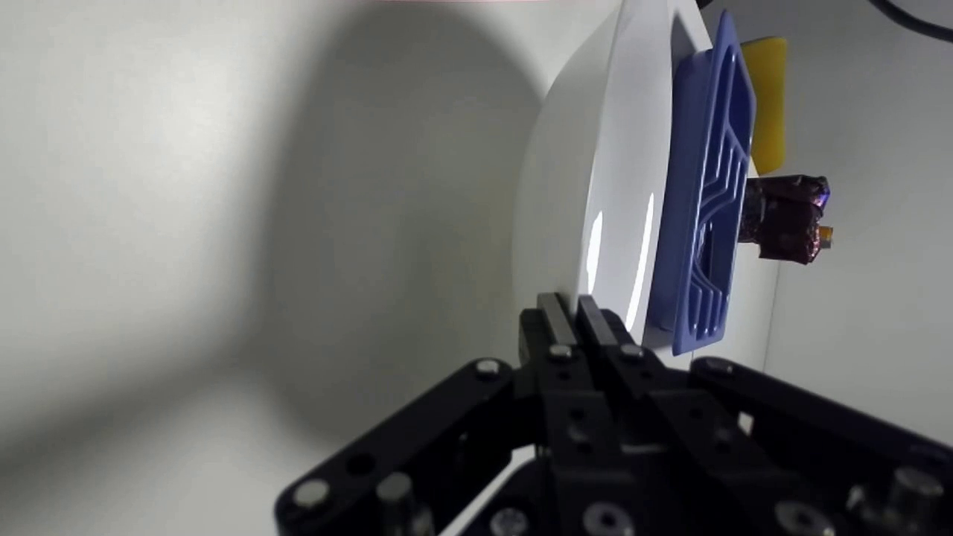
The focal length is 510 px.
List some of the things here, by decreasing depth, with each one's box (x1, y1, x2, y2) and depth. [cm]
purple foil wrapper: [739, 175, 830, 264], 76.6 cm
blue plastic tray: [648, 12, 756, 354], 49.0 cm

